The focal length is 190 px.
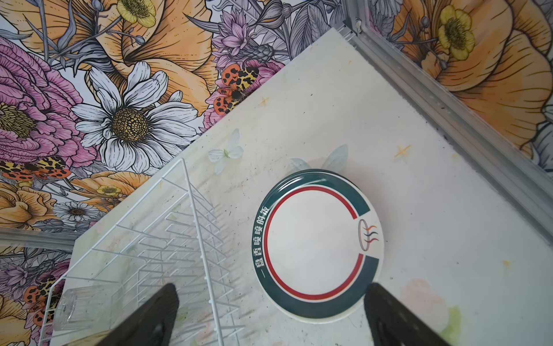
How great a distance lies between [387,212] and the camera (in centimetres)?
25.3

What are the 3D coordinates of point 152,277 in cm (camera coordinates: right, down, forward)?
(-27.8, 20.6, 45.2)

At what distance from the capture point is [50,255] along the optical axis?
2.399 ft

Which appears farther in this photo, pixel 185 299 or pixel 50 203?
pixel 50 203

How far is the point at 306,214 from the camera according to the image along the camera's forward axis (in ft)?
0.928

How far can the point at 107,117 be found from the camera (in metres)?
0.464

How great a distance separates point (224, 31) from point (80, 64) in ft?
0.932

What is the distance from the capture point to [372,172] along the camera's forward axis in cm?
28.0

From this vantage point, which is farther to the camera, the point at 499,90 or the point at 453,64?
the point at 453,64

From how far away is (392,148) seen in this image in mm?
276

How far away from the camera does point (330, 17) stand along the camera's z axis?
17.03 inches

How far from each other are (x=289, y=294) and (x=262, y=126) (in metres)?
0.312

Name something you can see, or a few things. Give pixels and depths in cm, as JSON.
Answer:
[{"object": "metal corner post", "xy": [448, 99], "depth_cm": 30.2}]

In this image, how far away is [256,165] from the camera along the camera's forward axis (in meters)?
0.400

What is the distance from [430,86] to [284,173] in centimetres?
27.9

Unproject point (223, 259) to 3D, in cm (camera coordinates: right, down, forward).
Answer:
(-9.1, 13.5, 36.5)

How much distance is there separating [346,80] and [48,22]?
0.514 metres

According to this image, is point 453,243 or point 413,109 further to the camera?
point 413,109
